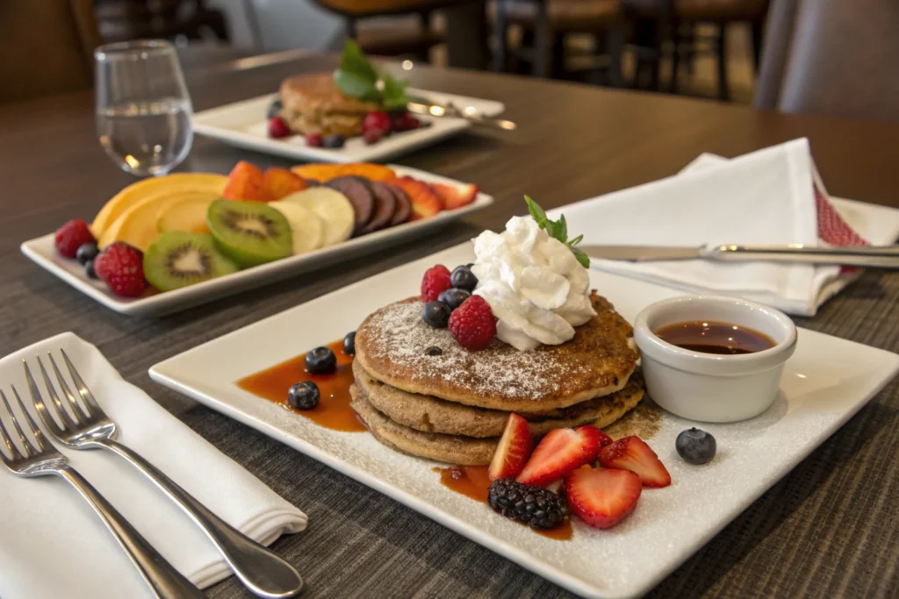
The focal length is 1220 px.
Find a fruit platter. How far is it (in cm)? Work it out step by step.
Location: (240, 229)
Edges: (39, 265), (489, 196)
Apparent size = √((489 - 39)² + (265 - 196)²) = 455 px
Physical size ≈ 28.5 cm
Depth = focal length · physical size / apparent size = 1220 · 28.5 / 455 = 76.4 cm
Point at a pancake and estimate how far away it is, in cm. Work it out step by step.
Location: (482, 417)
Edges: (366, 398), (628, 411)
Apparent size = √((628 - 366)² + (411 - 398)²) = 262 px
Physical size ≈ 12.1 cm
Depth = focal length · physical size / apparent size = 1220 · 12.1 / 262 = 56.3 cm
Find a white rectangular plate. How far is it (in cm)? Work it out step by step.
Location: (248, 275)
Edges: (39, 265), (492, 200)
Apparent size = √((492 - 39)² + (265 - 200)²) = 458 px
Physical size ≈ 27.7 cm
Depth = focal length · physical size / apparent size = 1220 · 27.7 / 458 = 73.8 cm
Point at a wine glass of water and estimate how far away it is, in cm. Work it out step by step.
Location: (142, 107)
Edges: (132, 42), (154, 175)
Apparent size = √((154 - 132)² + (175 - 42)²) = 135 px
Physical size ≈ 9.7 cm
Depth = focal length · physical size / apparent size = 1220 · 9.7 / 135 = 87.7 cm
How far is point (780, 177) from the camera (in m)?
0.747
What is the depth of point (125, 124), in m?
0.858
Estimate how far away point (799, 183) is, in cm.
74.1
